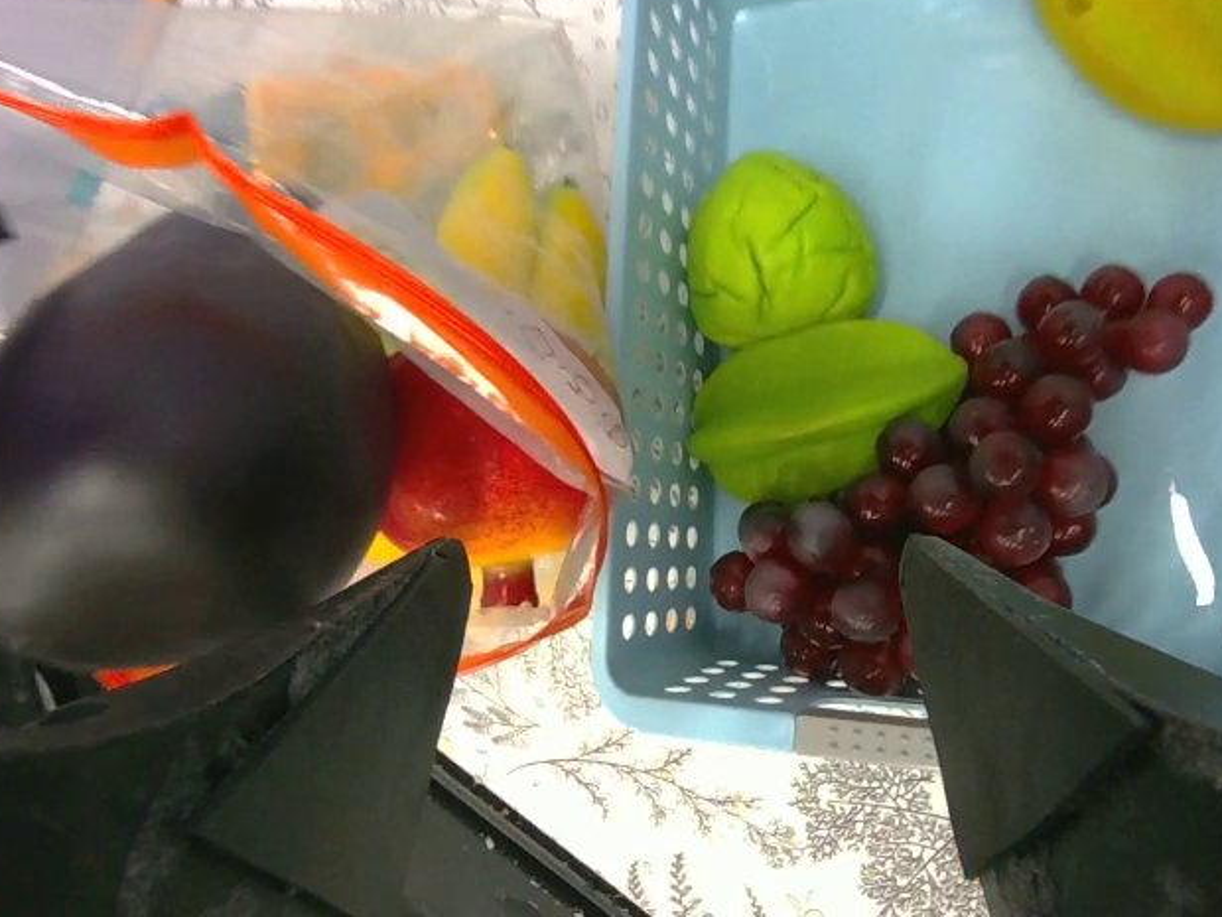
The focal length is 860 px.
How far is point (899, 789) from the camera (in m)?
0.305
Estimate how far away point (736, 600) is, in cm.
28.9
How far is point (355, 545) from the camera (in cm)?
16.7
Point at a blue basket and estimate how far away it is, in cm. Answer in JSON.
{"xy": [885, 73], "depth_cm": 33.5}
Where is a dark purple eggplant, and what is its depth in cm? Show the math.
Location: (160, 472)
Endpoints: (32, 655), (306, 281)
Size in the image = sqrt((306 - 32)^2 + (655 - 281)^2) = 464 px
Actual size: about 8.0 cm
Depth = focal length * actual size / size in the image = 860 * 8.0 / 464 = 14.8 cm
